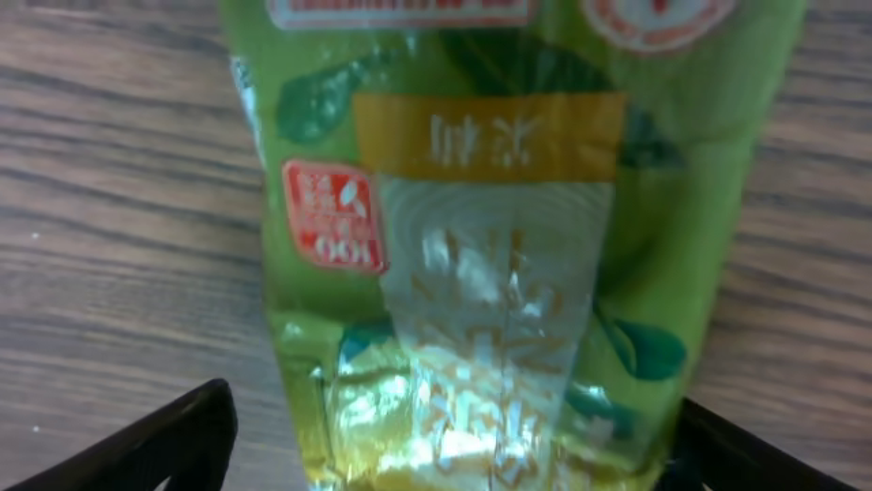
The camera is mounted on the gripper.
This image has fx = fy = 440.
Looking through the wrist camera, do I go up or down to face the packet head-on? Answer in JSON.
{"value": "up"}

distance left right from fingers to the packet in centimetres? Answer in JSON. Use signs: + is left.
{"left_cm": -1}

